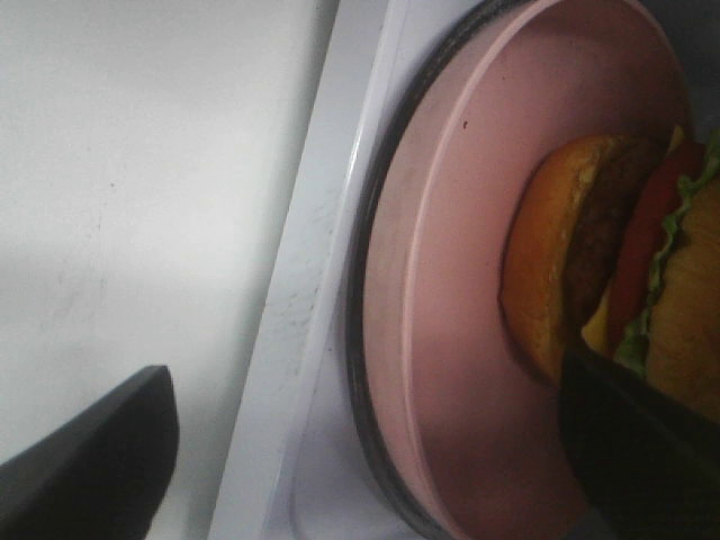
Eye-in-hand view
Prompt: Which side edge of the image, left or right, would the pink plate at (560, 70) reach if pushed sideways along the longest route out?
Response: left

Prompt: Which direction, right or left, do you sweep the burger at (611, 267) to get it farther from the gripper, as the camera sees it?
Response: right

